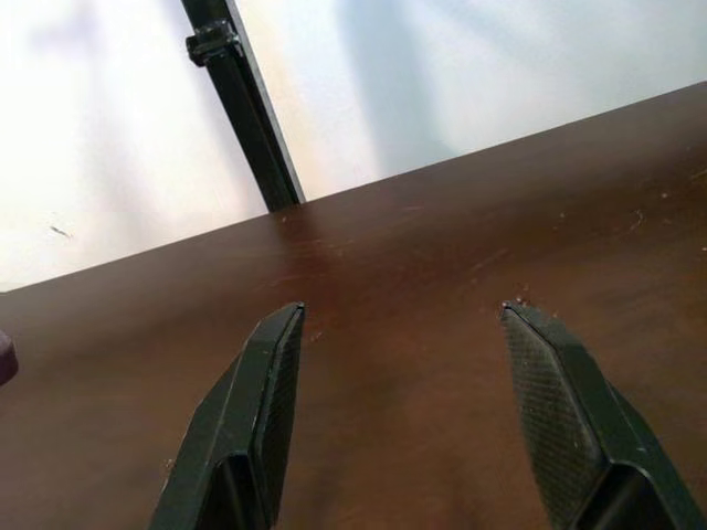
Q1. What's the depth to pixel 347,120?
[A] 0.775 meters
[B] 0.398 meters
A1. [A] 0.775 meters

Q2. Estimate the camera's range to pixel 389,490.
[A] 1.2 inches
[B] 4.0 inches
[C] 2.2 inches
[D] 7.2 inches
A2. [D] 7.2 inches

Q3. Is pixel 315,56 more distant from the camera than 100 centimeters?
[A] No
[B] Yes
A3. [A] No

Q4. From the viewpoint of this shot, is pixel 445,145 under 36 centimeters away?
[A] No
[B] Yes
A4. [A] No

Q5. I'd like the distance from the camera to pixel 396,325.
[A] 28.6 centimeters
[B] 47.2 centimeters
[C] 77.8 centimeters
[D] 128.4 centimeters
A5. [A] 28.6 centimeters

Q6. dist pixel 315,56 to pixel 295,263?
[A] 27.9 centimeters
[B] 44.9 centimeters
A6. [B] 44.9 centimeters

